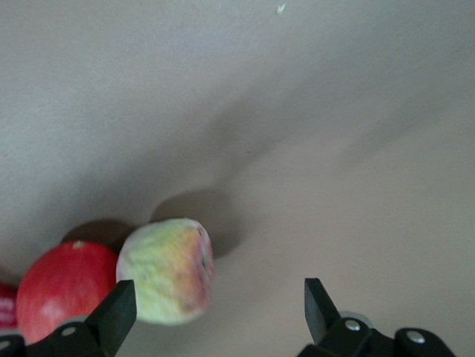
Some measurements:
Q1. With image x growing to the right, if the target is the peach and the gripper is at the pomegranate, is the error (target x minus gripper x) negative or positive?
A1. positive

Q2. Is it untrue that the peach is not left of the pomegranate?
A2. no

